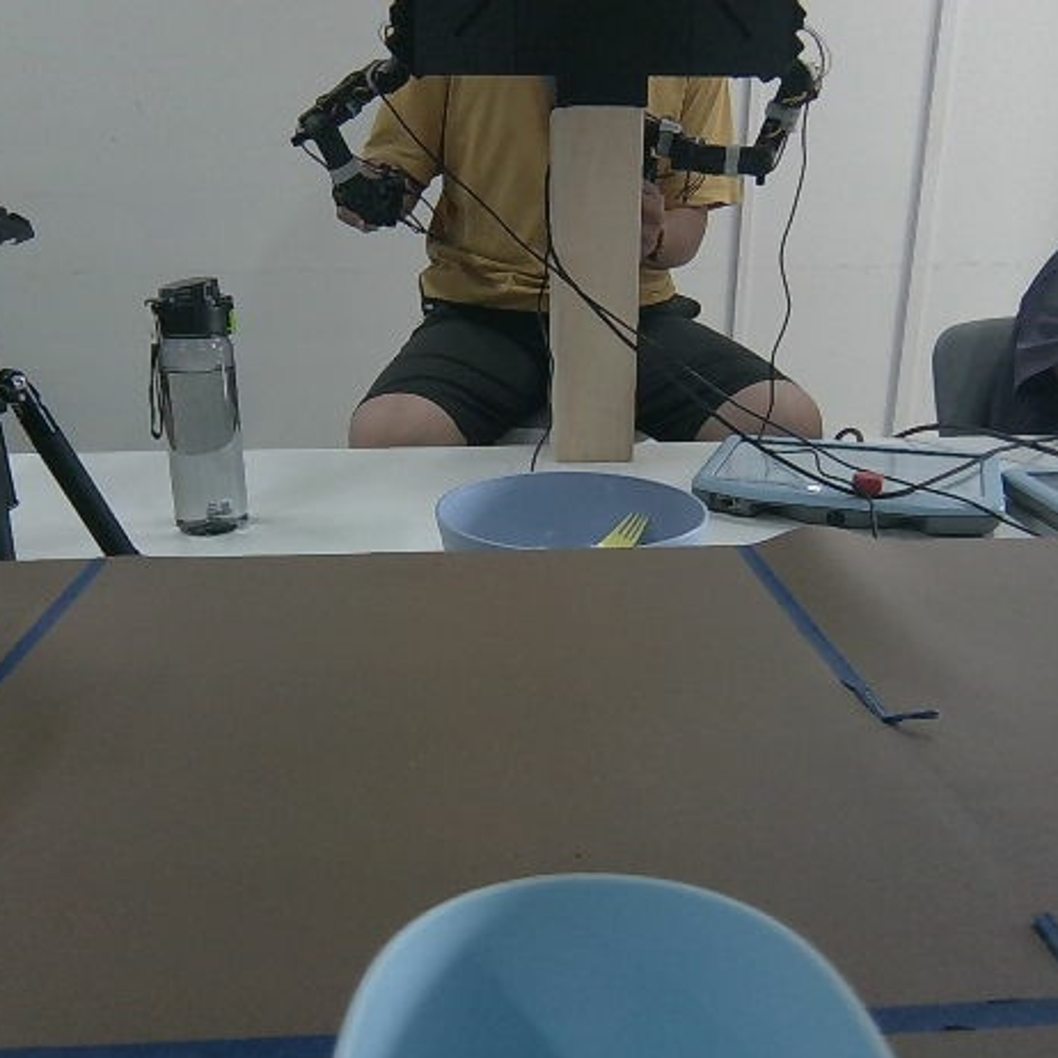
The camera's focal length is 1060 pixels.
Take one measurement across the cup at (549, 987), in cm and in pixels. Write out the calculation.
Physical span: about 8.1 cm
Endpoints: (360, 987), (848, 987)
Apparent span = 848 - 360 = 488 px
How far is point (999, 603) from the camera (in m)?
0.59
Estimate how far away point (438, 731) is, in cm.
45.4
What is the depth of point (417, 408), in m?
1.38
